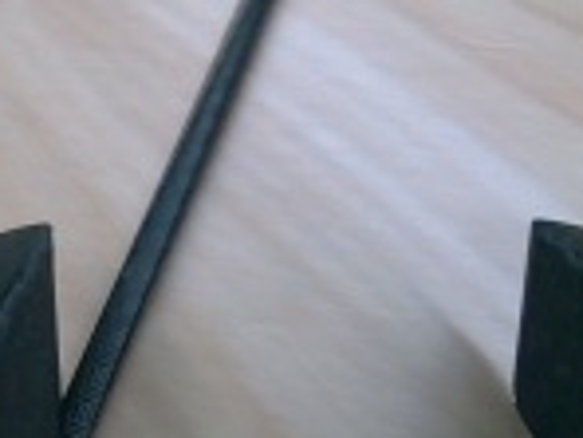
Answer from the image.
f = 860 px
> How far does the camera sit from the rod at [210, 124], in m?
~0.129 meters.
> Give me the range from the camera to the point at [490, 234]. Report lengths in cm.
~12.3 centimeters.
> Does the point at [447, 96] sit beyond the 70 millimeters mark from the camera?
Yes.
